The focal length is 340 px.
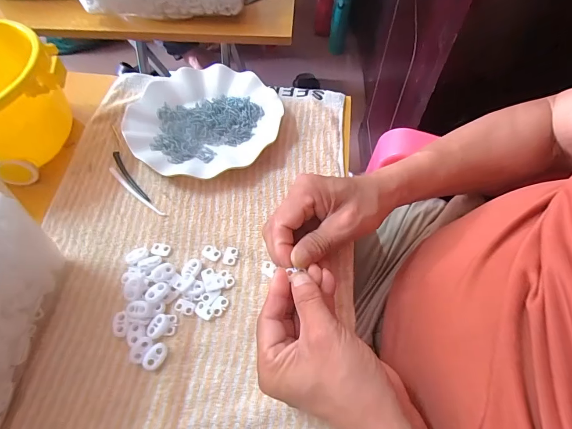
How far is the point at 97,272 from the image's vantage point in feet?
1.084

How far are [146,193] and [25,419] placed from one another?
8.85 inches

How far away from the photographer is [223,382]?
28.2 centimetres

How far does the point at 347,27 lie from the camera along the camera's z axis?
1415 mm

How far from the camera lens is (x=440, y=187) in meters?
0.343

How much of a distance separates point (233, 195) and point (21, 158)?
229mm

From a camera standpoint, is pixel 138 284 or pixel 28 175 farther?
pixel 28 175

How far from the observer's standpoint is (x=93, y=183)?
38.4 cm

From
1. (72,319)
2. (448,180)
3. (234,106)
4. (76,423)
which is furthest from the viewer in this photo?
(234,106)

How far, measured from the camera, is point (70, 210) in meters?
0.366

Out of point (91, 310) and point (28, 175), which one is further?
point (28, 175)

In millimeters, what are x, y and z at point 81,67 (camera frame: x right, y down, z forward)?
(-714, -513, 1174)

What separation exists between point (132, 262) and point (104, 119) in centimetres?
21.9

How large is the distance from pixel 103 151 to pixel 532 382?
0.456 m

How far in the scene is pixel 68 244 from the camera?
345 millimetres

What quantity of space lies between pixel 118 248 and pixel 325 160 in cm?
24.6

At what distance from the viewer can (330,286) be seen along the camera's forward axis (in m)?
0.281

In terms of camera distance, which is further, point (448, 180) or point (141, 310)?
point (448, 180)

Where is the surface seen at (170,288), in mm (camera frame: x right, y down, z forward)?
(-109, 70, 317)

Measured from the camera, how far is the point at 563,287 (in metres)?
0.201

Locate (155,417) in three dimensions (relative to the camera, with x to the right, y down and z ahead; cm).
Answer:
(-10.4, 16.2, 26.8)

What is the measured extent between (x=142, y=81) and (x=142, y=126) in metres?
0.110

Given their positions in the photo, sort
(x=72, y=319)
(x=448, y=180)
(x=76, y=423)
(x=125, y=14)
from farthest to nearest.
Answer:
(x=125, y=14) > (x=448, y=180) > (x=72, y=319) > (x=76, y=423)
